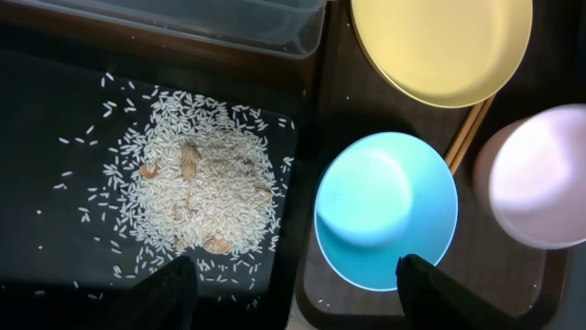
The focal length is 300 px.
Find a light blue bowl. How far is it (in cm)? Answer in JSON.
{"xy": [385, 207], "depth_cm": 26.6}
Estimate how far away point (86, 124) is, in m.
0.213
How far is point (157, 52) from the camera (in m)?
0.222
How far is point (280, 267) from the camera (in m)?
0.244
